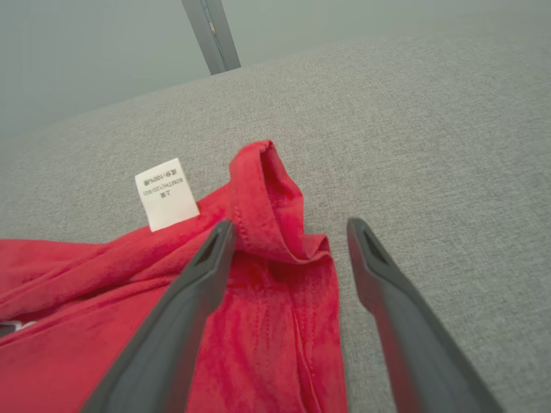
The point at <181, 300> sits 7.2 centimeters from the camera.
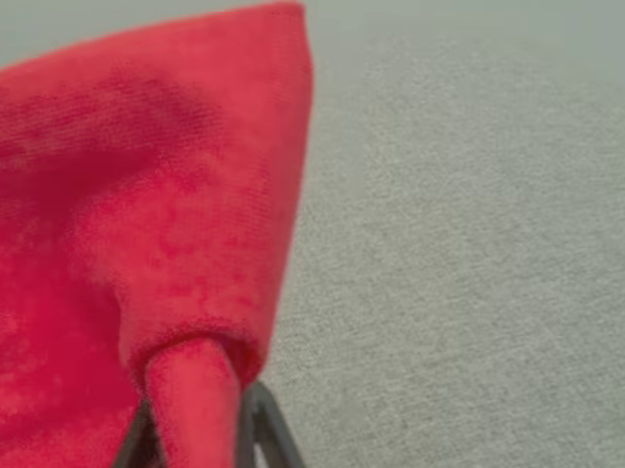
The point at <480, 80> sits 39.8 centimeters from the camera.
